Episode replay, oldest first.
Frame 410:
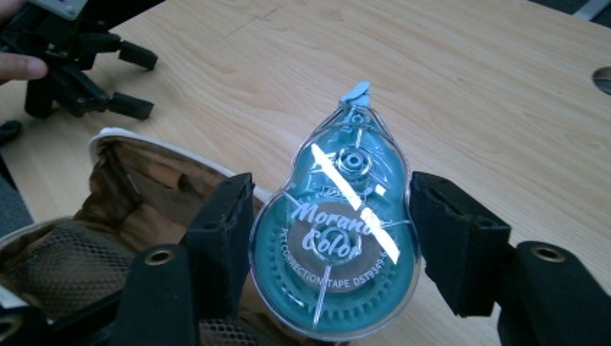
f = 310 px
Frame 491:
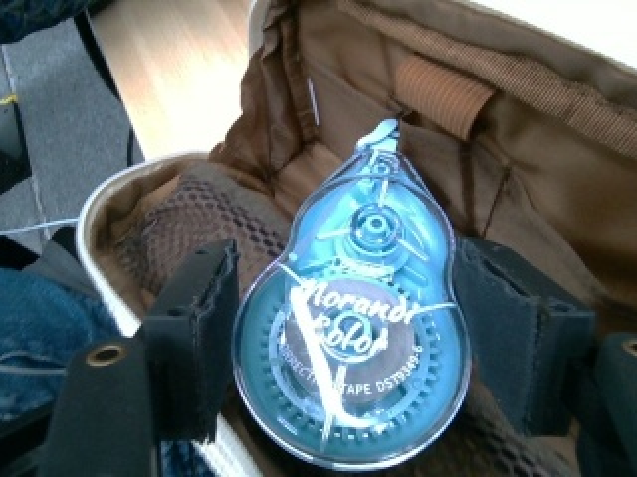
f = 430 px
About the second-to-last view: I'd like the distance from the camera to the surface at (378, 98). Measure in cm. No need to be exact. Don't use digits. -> thirty-four centimetres
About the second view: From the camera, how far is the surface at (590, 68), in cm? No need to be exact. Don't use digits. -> eight centimetres
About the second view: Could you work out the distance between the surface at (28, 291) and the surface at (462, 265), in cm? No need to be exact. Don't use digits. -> twenty-five centimetres
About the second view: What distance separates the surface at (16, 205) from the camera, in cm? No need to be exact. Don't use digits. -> one hundred nineteen centimetres
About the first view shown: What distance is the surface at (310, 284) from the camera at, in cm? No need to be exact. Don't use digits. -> nine centimetres
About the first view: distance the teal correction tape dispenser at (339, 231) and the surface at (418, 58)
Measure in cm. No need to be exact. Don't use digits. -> thirty-four centimetres
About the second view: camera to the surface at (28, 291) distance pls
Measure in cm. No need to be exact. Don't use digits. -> twenty-five centimetres
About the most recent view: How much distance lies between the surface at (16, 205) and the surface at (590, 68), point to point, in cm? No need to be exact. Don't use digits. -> one hundred forty-two centimetres
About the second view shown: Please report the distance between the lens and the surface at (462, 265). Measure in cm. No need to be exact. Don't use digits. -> nine centimetres
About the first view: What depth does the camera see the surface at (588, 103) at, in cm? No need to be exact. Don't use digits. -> thirty-one centimetres
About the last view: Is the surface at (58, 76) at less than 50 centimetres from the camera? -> no
